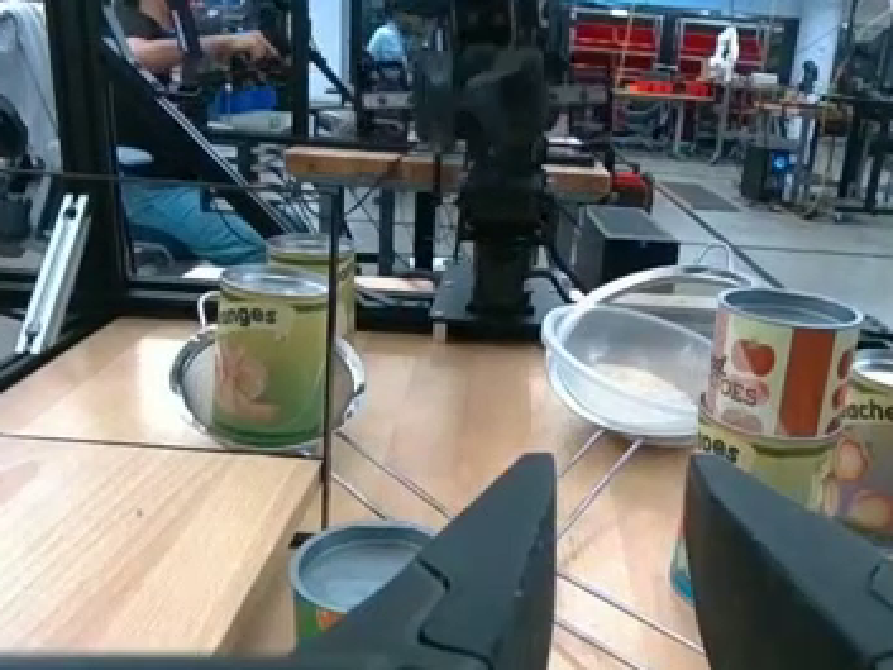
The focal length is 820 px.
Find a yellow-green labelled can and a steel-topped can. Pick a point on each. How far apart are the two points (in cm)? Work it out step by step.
Yellow-green labelled can: pixel (271, 297), depth ≈ 45.4 cm
Steel-topped can: pixel (788, 329), depth ≈ 34.7 cm
Gap in the image plane ≈ 25.6 cm
Depth gap = 45.4 - 34.7 = 10.7 cm
Total distance = √(gap in the image plane² + depth gap²) = √(25.6² + 10.7²) = 27.7 cm
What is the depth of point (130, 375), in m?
0.626
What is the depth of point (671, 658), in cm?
36.3
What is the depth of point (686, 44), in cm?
508.4
